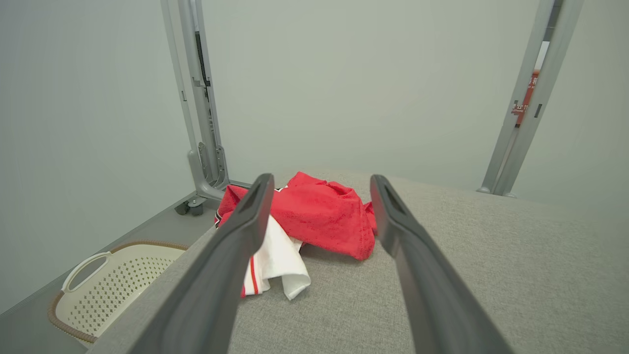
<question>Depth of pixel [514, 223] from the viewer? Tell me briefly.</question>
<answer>About 35.1 centimeters from the camera.</answer>
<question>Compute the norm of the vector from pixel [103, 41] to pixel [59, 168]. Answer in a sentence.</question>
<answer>It's about 32.9 centimeters.</answer>
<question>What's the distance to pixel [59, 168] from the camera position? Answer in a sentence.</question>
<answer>The depth is 53.8 centimeters.</answer>
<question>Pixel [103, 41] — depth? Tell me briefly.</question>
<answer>Close to 57.1 centimeters.</answer>
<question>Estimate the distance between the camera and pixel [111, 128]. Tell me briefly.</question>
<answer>63.1 centimeters, roughly.</answer>
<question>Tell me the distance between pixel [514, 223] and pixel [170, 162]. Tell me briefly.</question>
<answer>Roughly 92.8 centimeters.</answer>
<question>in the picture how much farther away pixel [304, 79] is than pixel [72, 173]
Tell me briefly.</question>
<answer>Approximately 20.9 centimeters.</answer>
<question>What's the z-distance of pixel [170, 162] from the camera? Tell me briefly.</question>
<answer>82.0 centimeters, roughly.</answer>
